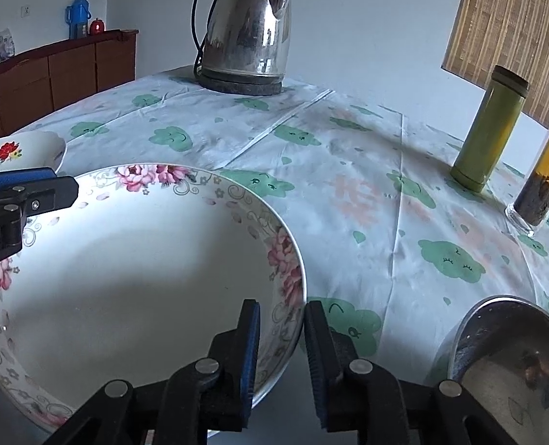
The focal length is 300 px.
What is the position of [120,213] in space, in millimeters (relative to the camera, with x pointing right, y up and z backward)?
(-104, 7, -182)

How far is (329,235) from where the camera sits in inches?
8.82

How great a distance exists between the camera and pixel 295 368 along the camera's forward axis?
138 mm

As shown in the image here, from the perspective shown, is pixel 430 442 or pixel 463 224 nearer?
pixel 430 442

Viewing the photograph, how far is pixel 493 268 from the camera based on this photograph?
0.230m

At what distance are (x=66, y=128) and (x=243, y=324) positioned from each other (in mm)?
367

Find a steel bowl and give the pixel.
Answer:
[527,388]

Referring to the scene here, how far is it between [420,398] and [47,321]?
174 mm

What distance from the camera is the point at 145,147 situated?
0.935ft

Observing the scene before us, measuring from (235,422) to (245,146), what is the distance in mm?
286

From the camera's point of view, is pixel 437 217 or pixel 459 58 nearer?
pixel 437 217

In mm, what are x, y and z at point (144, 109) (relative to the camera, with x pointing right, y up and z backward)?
(-181, 160, -368)

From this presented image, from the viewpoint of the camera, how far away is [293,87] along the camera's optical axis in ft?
1.865

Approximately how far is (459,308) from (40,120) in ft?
1.783

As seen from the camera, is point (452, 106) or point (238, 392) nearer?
point (238, 392)

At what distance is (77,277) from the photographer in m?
0.147

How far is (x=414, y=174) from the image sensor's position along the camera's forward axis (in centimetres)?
34.3

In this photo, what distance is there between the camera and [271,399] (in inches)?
4.86
